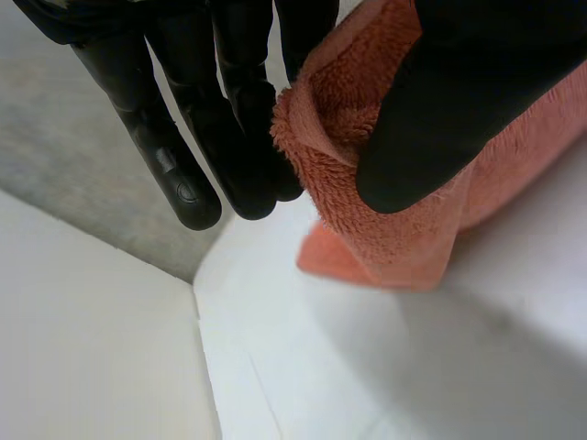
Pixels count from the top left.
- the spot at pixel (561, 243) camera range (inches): 8.5
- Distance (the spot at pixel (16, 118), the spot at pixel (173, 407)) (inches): 20.3
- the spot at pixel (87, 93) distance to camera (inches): 23.3
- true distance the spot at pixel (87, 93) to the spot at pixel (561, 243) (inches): 26.3
